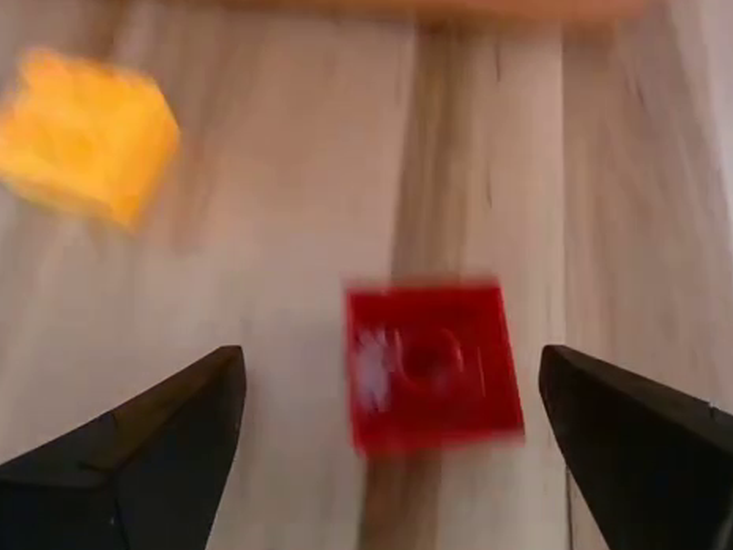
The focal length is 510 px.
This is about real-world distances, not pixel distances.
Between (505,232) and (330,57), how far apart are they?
0.074 metres

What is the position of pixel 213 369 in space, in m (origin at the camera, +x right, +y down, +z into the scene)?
(-0.028, 0.017, 0.091)

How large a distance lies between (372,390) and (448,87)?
0.315ft

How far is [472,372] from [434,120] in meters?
0.078

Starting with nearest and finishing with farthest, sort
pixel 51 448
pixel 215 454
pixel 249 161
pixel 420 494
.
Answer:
pixel 51 448, pixel 215 454, pixel 420 494, pixel 249 161

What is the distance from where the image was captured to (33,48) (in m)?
0.151

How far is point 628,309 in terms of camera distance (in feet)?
0.423

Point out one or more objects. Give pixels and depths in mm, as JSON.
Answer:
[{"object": "small red block", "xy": [434, 367], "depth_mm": 102}, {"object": "yellow block", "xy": [78, 133], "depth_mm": 117}]

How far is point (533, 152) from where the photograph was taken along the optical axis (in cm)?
14.5

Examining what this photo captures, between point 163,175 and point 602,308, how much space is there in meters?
0.120

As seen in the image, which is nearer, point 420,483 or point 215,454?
point 215,454

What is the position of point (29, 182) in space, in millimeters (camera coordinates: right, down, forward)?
(-80, -22, 117)

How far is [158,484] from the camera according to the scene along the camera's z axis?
0.068 metres

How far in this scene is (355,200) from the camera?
137 millimetres

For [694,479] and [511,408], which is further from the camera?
[511,408]

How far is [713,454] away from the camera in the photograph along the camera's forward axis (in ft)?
0.208

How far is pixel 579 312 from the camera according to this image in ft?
0.421

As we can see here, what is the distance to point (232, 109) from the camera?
0.146m
